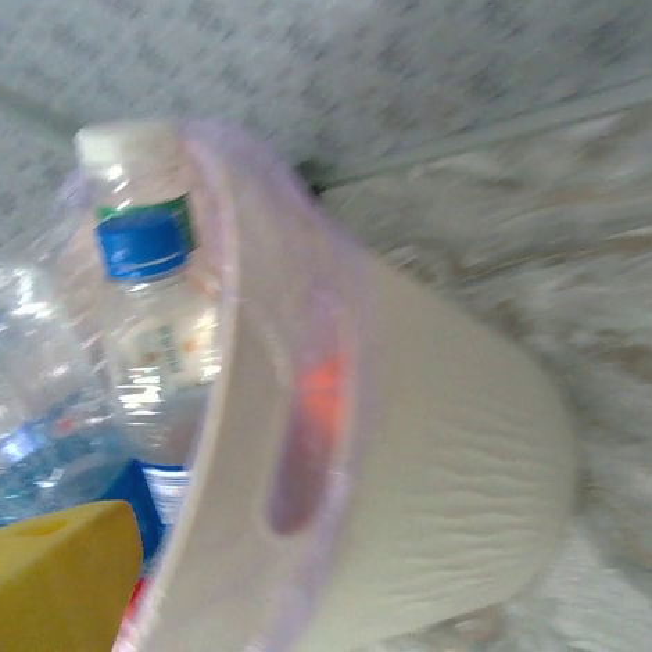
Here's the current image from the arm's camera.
would 3.9 inches of forward travel leave the gripper short of the plastic bottles at (x=136, y=305)
(yes/no)
Answer: Yes.
Compute the lateral displacement of the plastic bottles at (x=136, y=305) from the center of the fingertips. No need to be exact.
Answer: Left by 4 inches.
Gripper needs to go left or right to reach the bin at (x=427, y=458)?
Answer: Right.
